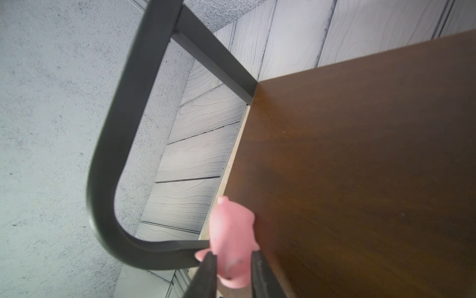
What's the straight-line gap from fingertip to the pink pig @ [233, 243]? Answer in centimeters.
0.7 cm.

